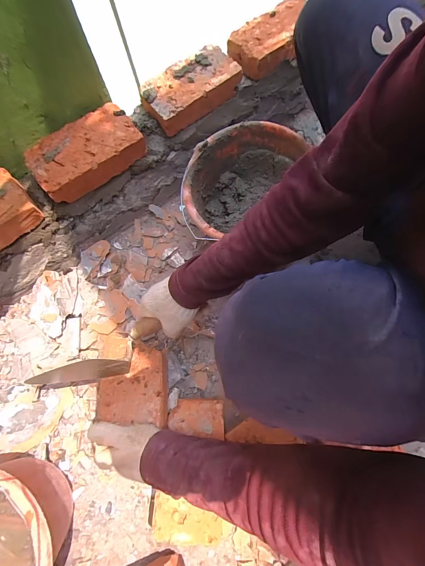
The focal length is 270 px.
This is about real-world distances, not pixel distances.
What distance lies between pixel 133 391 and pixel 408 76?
491mm

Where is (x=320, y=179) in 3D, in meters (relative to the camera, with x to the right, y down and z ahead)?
(0.108, -0.103, 0.273)

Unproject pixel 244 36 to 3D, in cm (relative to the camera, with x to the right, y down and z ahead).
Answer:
(6.4, -49.9, 55.5)

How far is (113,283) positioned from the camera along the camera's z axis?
1.904ft

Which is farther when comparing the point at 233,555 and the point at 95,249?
the point at 95,249

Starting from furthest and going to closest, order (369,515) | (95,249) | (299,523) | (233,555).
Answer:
(95,249) → (233,555) → (299,523) → (369,515)

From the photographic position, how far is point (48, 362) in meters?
0.496

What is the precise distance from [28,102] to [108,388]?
48.0 centimetres

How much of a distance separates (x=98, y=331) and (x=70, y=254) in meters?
0.173

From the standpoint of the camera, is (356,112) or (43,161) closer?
(356,112)

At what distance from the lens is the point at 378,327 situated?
0.168 metres

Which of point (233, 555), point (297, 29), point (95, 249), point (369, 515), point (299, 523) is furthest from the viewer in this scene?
point (95, 249)

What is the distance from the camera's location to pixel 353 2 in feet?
1.074

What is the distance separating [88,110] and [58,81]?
0.067m

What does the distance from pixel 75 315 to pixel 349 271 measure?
1.681 ft

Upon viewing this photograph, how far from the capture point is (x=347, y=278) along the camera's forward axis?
20.0 cm

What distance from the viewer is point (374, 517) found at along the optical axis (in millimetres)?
212

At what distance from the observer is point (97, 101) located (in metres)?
0.509

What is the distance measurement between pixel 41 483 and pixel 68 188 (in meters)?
0.469

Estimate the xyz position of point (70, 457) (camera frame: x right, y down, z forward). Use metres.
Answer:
(-0.246, 0.303, 0.473)

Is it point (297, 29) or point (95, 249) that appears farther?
point (95, 249)

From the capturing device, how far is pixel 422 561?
17.5 centimetres

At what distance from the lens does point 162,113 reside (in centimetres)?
50.4
